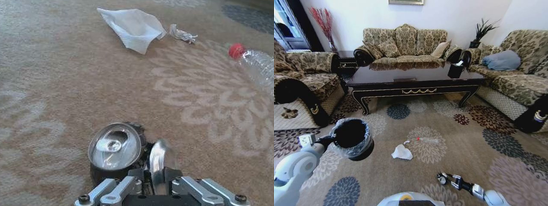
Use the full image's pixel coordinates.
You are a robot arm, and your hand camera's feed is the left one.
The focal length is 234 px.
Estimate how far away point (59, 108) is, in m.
0.318
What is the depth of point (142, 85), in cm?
40.2
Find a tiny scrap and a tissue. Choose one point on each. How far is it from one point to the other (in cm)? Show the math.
Tiny scrap: pixel (184, 33), depth ≈ 59.8 cm
Tissue: pixel (132, 28), depth ≈ 53.4 cm
Offset in the image plane ≈ 13.1 cm
Depth offset = 59.8 − 53.4 = 6.4 cm
Distance = √(offset in the image plane² + depth offset²) = √(13.1² + 6.4²) = 14.6 cm
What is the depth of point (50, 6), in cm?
61.3
